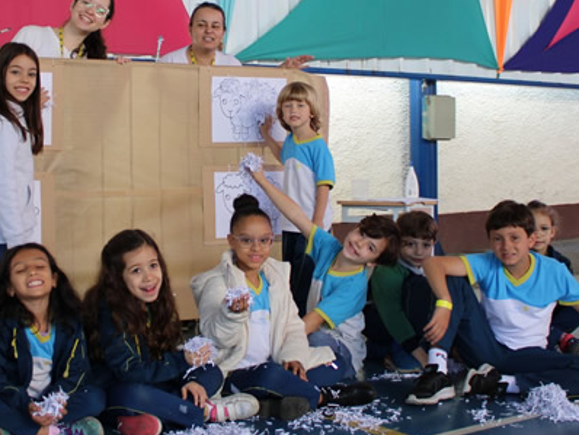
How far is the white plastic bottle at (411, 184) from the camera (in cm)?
840.6
